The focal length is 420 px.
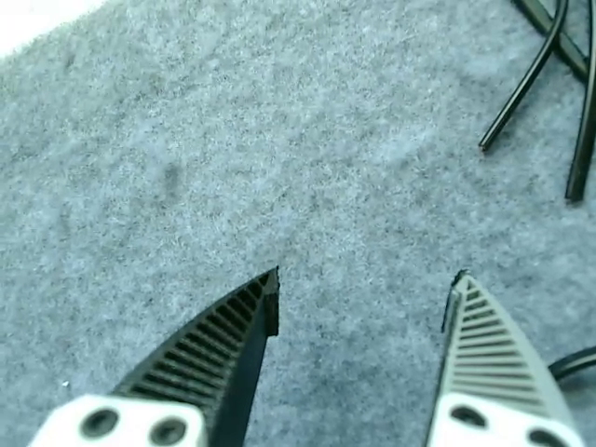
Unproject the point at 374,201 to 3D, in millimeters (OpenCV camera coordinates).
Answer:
(27, -8, 145)

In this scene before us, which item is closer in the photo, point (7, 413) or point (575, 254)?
point (575, 254)

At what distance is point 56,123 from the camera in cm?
19.5

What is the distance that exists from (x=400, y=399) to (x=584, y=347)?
0.055 metres

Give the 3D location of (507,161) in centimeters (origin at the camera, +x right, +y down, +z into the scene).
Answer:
(6.7, -2.0, 13.6)

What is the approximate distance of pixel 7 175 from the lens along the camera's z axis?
19.8 centimetres

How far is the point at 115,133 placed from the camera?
0.183 meters

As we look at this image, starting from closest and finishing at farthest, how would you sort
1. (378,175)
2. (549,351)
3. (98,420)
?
1. (98,420)
2. (549,351)
3. (378,175)

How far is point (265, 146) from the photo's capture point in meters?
0.161

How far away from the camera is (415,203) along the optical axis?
0.464 ft

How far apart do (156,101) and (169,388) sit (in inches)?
5.26

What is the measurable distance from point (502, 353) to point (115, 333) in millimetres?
139

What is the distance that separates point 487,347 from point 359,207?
2.60 inches

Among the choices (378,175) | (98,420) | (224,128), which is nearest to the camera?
(98,420)

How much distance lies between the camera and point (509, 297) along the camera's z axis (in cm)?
13.0

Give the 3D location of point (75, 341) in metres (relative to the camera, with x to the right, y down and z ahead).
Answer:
(-0.090, 0.047, 0.171)

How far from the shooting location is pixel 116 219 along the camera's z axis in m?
0.175

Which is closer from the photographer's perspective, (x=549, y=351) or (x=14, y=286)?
(x=549, y=351)

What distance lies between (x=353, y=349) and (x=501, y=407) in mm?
68

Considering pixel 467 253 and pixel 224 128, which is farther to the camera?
pixel 224 128

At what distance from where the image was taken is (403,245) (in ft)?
0.460

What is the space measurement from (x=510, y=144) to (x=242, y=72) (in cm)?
10.4

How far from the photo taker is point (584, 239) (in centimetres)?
12.7
